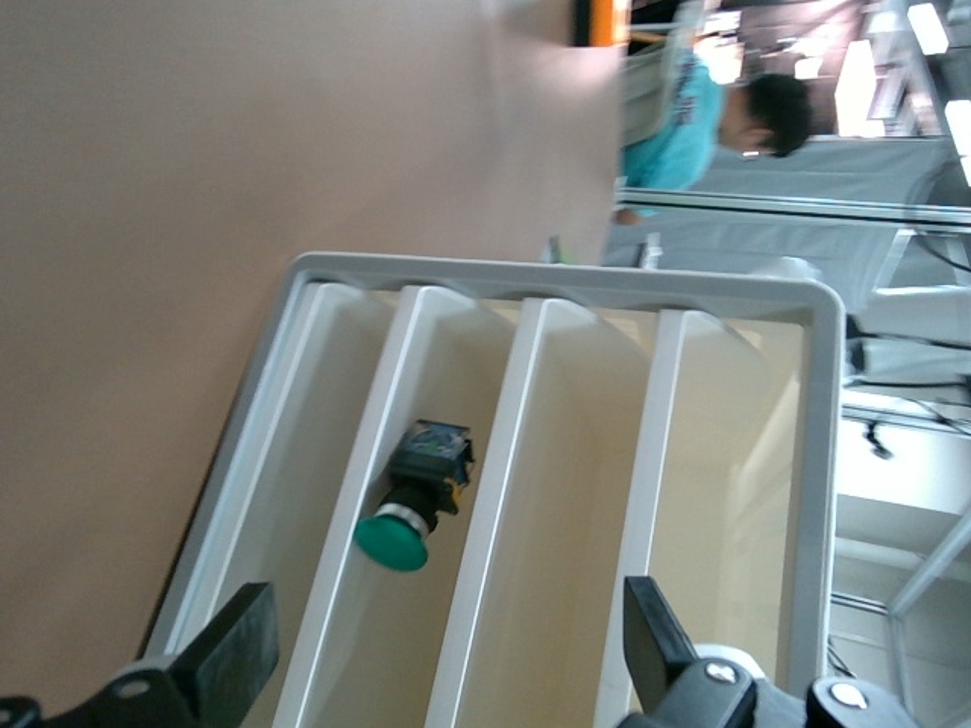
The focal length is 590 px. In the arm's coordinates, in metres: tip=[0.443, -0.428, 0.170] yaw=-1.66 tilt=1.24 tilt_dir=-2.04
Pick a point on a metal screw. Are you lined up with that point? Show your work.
Metal screw: pixel (844, 693)
Where the gripper would land if it went straight down: (22, 472)
Offset right in the image ≈ -0.031 m, ignoring height (the point only appears right of the landing spot because of the viewpoint)
Offset up in the image ≈ 0.036 m, ignoring height (the point only appears below the landing spot because of the viewpoint)
Image right, in the arm's axes = (cos(yaw), sin(yaw)) = (cos(-1.66), sin(-1.66)) = (-0.089, -0.996)
Image up, in the arm's axes = (-sin(yaw), cos(yaw)) = (0.996, -0.089)
Move = offset right × image right + offset up × image up = -0.031 × (-0.089, -0.996) + 0.036 × (0.996, -0.089) = (0.039, 0.028) m
Target = tip + move = (0.443, -0.428) + (0.039, 0.028) = (0.482, -0.400) m
Length of the move = √(0.039² + 0.028²) = 0.048 m
Lined up (within 0.02 m)? 0.048 ≥ 0.02, so no
